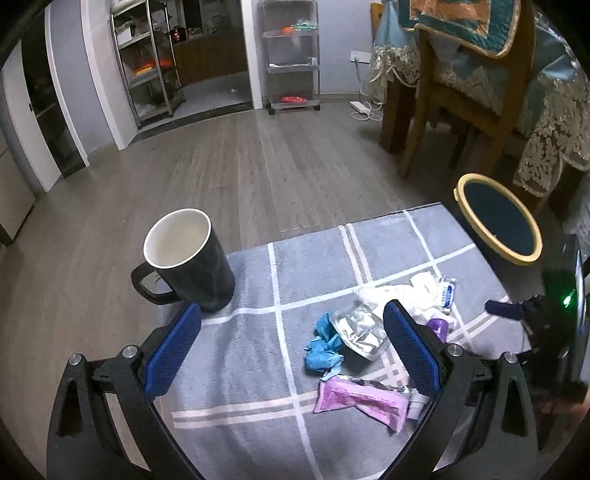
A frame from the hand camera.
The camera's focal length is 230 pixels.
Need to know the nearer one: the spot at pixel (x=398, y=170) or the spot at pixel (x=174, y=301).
The spot at pixel (x=174, y=301).

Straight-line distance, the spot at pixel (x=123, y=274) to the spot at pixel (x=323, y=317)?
Roughly 0.678 m.

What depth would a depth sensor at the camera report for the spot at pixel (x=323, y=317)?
Roughly 0.247 m.

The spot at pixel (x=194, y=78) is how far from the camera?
Roughly 2.337 m.

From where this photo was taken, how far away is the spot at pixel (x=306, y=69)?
Roughly 1.094 m.

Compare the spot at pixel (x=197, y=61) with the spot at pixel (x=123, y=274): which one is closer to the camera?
The spot at pixel (x=123, y=274).

